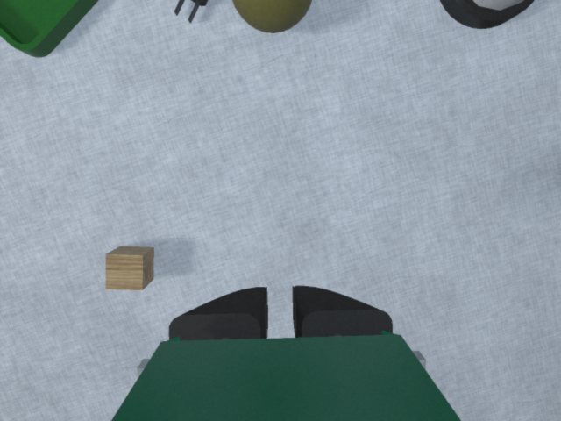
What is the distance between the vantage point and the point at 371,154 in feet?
1.046

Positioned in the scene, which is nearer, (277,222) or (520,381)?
(277,222)

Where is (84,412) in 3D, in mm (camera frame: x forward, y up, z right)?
(334, -198, -192)

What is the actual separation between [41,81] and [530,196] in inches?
18.24

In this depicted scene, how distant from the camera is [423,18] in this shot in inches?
12.06

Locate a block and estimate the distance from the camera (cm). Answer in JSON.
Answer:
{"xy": [130, 267], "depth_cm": 28.8}

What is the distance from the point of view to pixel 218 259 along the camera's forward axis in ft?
1.059

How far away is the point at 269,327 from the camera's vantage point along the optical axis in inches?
13.15

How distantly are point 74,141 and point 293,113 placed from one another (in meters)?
0.196

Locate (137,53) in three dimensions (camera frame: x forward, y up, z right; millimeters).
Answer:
(297, 137, -125)

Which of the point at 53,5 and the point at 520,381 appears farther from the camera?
the point at 520,381

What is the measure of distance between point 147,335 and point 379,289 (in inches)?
9.06

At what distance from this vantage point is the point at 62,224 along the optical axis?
31.1 cm

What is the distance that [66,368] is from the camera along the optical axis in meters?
0.328

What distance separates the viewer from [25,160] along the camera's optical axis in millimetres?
303

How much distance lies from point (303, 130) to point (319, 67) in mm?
57

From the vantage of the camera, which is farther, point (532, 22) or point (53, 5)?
point (532, 22)

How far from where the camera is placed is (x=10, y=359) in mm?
324
